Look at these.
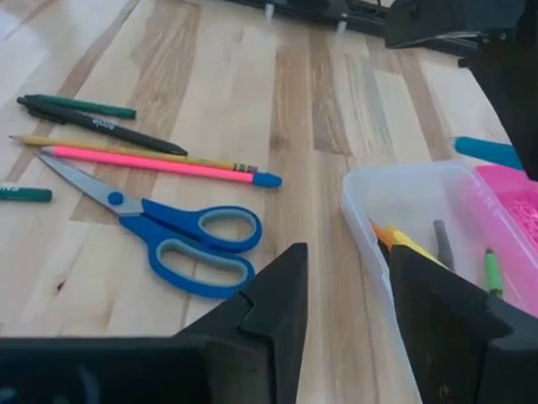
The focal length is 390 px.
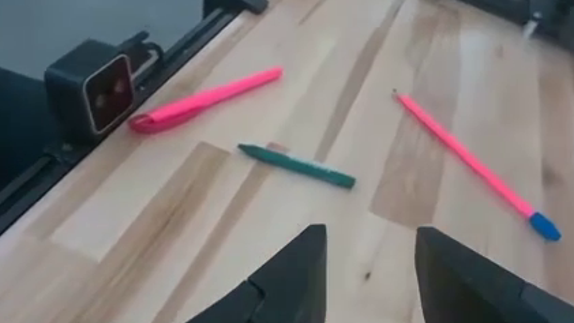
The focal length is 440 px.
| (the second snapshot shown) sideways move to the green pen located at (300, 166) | 3.2 centimetres left |
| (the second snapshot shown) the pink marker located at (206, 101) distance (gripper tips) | 26.3 centimetres |
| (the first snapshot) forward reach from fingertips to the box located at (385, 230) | 18.8 centimetres |
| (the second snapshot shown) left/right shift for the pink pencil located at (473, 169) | 10.9 centimetres right |
